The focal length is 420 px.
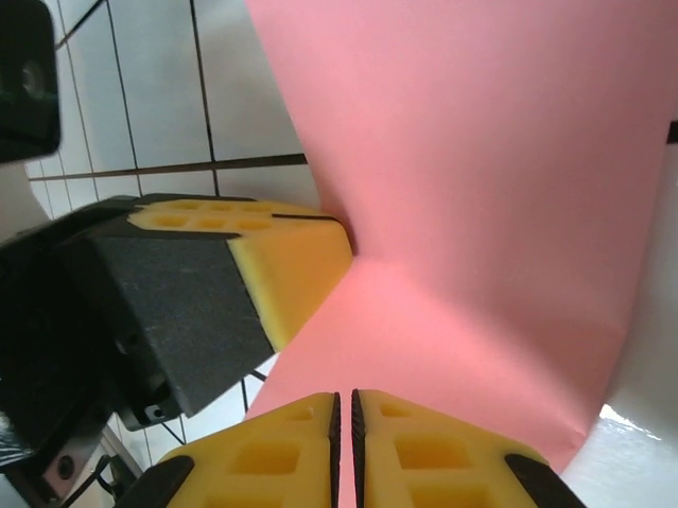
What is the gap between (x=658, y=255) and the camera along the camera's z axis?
0.079 meters

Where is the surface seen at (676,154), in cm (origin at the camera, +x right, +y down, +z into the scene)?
(6.0, -1.8, 7.4)

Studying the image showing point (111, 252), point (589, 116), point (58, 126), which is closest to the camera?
point (589, 116)

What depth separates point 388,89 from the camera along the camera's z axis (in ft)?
0.376

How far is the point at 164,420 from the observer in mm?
126

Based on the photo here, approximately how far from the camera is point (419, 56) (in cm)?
10.6

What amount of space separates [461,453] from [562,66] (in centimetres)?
7.6

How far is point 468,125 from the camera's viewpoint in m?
0.100

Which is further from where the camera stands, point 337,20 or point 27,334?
point 337,20

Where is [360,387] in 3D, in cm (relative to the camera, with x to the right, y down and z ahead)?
(0.8, 4.8, 14.9)

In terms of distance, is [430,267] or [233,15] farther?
[233,15]

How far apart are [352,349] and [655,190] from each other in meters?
0.100

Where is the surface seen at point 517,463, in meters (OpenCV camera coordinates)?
(0.026, 0.031, 0.060)

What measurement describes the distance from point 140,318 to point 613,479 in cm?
12.0

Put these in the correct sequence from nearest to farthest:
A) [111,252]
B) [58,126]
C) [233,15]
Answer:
1. [111,252]
2. [58,126]
3. [233,15]

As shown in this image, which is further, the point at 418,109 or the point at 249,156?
the point at 249,156

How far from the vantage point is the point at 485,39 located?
9.3 cm

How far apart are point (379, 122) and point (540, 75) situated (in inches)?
1.75

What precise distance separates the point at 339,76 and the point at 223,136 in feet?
0.241

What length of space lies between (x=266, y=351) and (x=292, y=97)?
85mm

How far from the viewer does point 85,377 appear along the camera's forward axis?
0.371 feet

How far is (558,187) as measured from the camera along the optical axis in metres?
0.089

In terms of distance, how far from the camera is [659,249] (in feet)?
0.258
